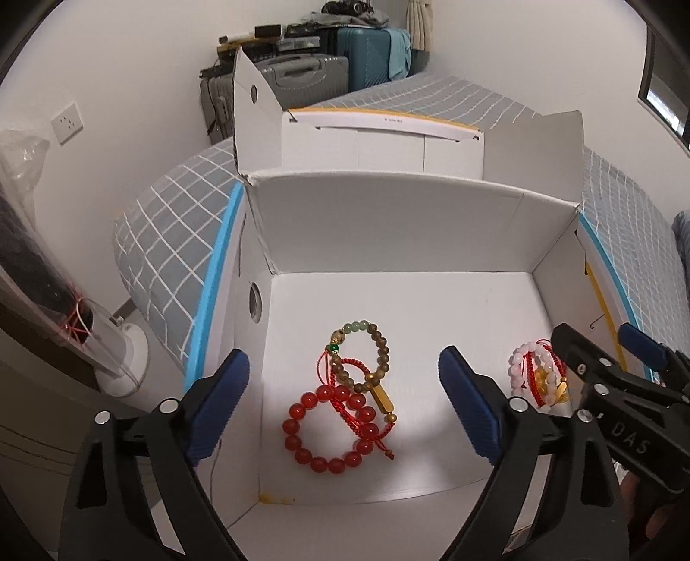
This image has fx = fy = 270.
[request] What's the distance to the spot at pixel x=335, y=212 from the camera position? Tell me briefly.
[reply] Approximately 20.7 cm.
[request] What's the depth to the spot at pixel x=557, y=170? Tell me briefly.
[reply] It's about 21.8 cm away.
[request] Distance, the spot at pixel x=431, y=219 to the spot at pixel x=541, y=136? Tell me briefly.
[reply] Around 23.0 cm, point to point.
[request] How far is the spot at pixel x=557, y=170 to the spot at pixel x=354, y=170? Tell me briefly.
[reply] Around 25.9 cm, point to point.
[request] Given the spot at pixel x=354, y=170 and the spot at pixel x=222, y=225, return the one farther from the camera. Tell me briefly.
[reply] The spot at pixel x=354, y=170 is farther.
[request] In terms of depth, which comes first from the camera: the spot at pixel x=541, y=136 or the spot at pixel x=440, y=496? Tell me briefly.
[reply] The spot at pixel x=440, y=496 is in front.
